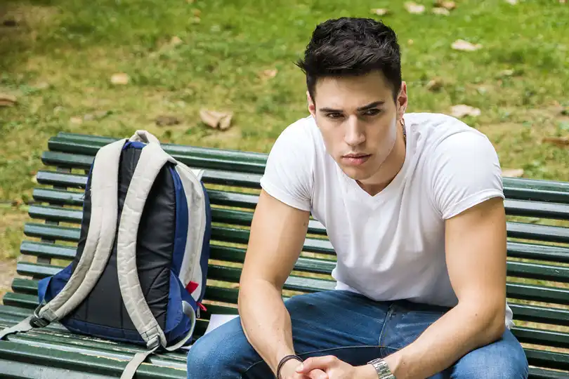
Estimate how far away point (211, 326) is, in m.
3.270
